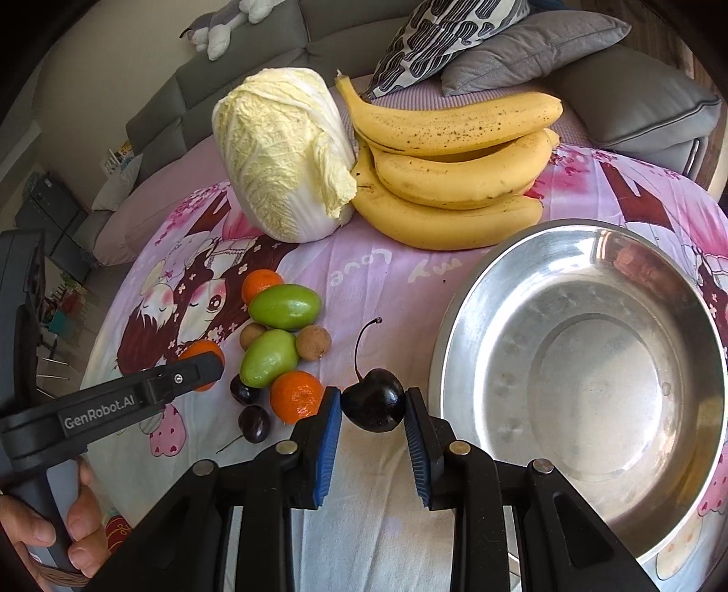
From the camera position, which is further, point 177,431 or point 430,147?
point 177,431

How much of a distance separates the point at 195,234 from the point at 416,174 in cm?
35.6

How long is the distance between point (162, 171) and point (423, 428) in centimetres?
162.8

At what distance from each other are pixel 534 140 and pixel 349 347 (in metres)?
0.23

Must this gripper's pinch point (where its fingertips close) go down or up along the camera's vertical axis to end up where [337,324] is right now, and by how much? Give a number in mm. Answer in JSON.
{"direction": "up", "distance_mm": 35}

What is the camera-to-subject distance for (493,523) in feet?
0.15

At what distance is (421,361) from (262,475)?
0.442ft

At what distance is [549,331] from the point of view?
16.2 centimetres

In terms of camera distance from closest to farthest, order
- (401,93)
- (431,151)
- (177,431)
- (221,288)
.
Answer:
(431,151), (177,431), (221,288), (401,93)

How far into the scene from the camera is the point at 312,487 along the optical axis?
6.5 cm

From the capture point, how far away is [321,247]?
26.2 cm

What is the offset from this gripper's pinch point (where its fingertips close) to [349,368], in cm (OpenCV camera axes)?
(-1.5, -0.4, 6.5)

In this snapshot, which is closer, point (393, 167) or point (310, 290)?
point (393, 167)

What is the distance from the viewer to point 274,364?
0.18 metres

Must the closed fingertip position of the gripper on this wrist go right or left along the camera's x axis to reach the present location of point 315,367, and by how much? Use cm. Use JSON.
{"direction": "left", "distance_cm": 4.1}

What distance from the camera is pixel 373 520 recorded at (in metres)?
0.14

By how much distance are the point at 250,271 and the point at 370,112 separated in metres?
0.20

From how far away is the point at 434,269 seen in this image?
0.21 meters

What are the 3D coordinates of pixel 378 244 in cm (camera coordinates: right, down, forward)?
(0.8, -6.6, 23.6)

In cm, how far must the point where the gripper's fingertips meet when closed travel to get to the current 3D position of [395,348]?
6.7

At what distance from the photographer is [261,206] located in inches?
8.11

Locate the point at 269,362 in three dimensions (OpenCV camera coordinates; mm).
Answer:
(-68, 28, 181)

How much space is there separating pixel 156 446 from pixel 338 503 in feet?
0.70

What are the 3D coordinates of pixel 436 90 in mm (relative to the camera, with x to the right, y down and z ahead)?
(122, -421, 370)

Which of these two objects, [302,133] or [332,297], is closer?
[302,133]

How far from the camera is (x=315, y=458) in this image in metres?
0.07

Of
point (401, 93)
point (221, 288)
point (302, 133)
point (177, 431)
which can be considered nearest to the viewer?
point (302, 133)
